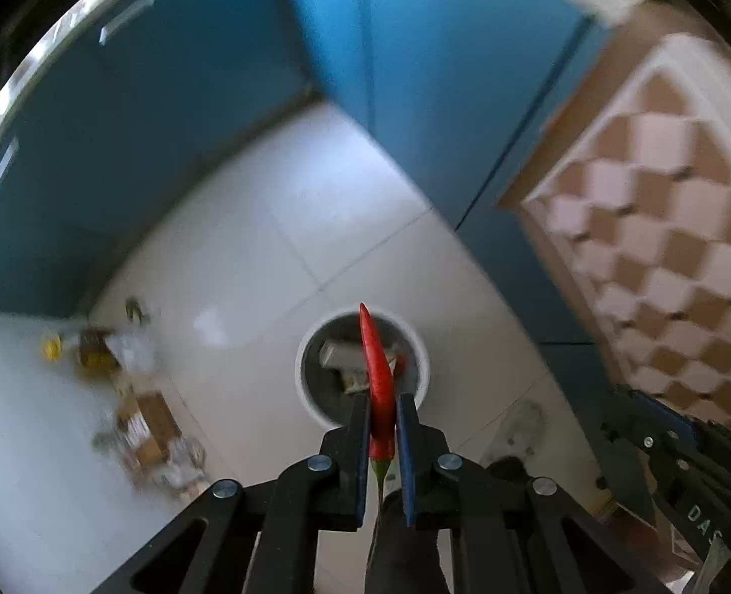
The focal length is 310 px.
Straight-line distance, the white round trash bin at (309, 393) to the red chili pepper at (377, 378) (centimetres)? Tell me briefly.
=> Looks like 49.3cm.
Is the white round trash bin at (309, 393) nearer the camera than the leaf scrap at (135, 311) is?
=> Yes.
Which is closest to the camera between the red chili pepper at (377, 378) and pixel (416, 360)? Answer in a sentence.
=> I'd say the red chili pepper at (377, 378).
